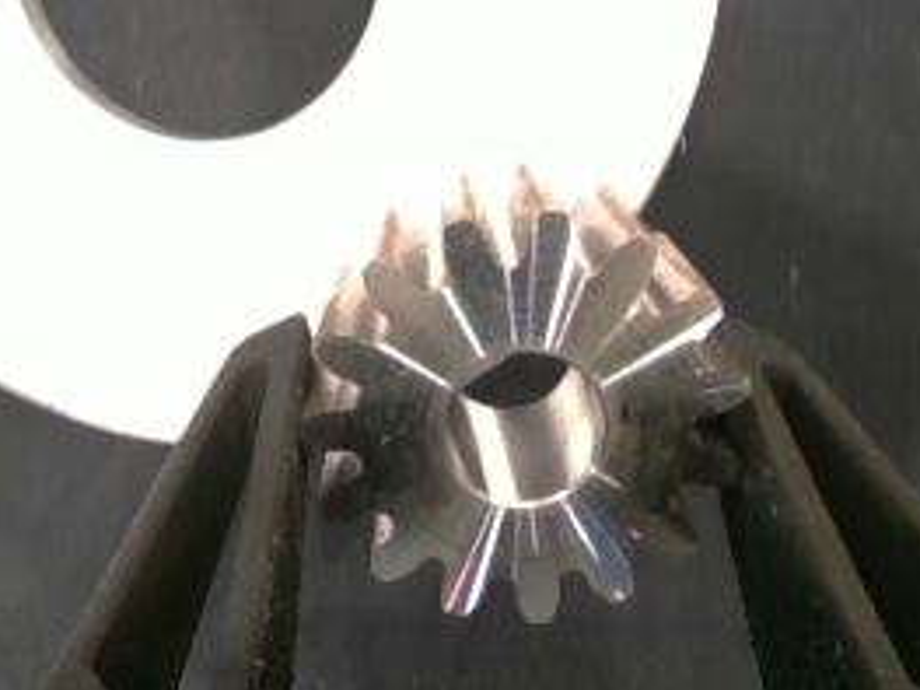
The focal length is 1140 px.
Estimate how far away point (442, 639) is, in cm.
18.6
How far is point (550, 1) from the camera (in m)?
0.148
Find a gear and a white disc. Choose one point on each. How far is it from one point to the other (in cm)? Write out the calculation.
Gear: at (466, 425), depth ≈ 11.4 cm
White disc: at (85, 246), depth ≈ 16.8 cm
Gap across the image ≈ 5.9 cm
Depth gap = 16.8 − 11.4 = 5.4 cm
Total distance = √(gap across the image² + depth gap²) = √(5.9² + 5.4²) = 8.0 cm
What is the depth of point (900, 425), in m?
0.167
